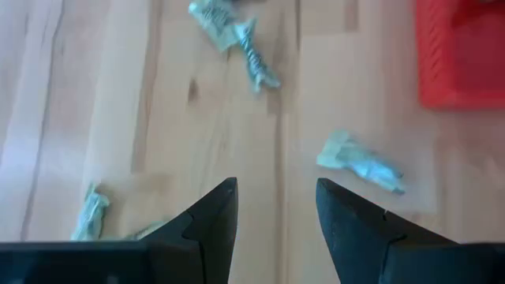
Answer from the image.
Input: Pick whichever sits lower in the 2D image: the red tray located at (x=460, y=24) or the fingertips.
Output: The fingertips are lower in the 2D image.
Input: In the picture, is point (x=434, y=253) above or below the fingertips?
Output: Point (x=434, y=253) appears below the fingertips in the picture.
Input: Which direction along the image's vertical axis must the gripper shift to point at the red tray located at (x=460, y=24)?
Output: Per the wrist feed, pointing the jaws at the red tray located at (x=460, y=24) needs a move up.
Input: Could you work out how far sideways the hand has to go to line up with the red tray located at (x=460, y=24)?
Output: Relative to the jaws, the side-to-side position of the red tray located at (x=460, y=24) is 13.1 centimeters to the right.
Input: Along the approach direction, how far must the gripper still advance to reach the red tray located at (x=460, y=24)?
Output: Measured along the approach axis, the fingertips are short of the red tray located at (x=460, y=24) by 9.6 centimeters.
